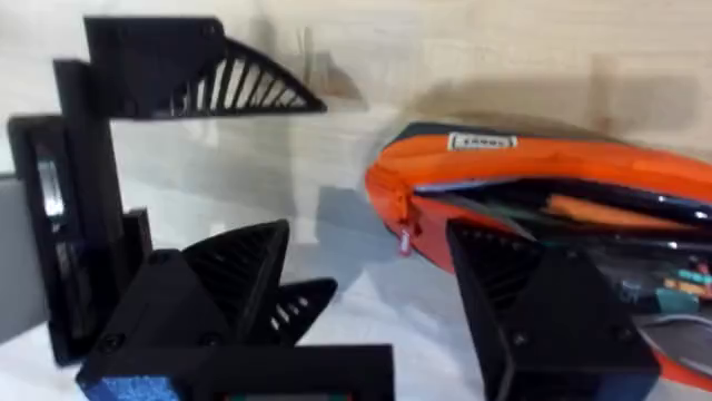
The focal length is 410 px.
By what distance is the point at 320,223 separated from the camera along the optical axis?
0.305m

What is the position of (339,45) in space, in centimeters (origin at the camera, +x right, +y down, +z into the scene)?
(-1.5, -10.4, 28.4)

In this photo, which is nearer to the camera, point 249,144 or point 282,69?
point 282,69

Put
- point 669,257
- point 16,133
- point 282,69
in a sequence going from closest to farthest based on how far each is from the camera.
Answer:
point 16,133 → point 282,69 → point 669,257

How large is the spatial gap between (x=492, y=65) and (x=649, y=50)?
8.8cm

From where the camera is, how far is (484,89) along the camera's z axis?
0.264m

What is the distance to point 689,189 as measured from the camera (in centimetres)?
17.2

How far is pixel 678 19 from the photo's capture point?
23.2 centimetres

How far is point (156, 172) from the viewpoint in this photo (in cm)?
33.6

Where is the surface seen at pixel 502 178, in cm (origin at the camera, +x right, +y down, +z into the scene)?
(7.1, -0.8, 20.3)

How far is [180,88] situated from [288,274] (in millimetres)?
182

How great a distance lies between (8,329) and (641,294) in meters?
0.292

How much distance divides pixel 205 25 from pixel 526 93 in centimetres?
19.1

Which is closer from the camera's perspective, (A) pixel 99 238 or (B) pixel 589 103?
(A) pixel 99 238

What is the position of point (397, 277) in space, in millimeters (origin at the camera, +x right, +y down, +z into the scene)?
(27, 60, 295)

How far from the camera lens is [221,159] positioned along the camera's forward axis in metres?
0.319

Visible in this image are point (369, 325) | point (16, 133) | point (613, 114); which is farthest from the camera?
point (369, 325)

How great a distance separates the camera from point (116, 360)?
0.106 metres

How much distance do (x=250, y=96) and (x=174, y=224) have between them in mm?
190

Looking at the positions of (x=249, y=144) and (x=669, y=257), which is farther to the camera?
(x=249, y=144)

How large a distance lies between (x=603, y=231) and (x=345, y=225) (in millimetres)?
164

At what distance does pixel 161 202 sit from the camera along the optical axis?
33.9cm

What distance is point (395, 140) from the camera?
0.815 feet
